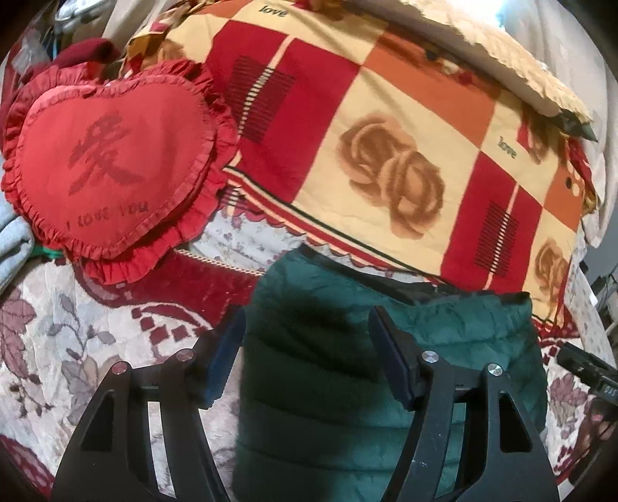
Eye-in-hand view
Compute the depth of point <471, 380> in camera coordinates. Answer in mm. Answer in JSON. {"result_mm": 62}
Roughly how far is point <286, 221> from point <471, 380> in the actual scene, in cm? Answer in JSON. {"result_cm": 32.4}
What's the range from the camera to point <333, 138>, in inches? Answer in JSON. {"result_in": 13.3}
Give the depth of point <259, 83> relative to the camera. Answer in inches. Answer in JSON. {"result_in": 12.0}
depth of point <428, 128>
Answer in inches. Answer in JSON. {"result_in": 12.7}
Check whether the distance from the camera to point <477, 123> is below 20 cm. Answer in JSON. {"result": false}
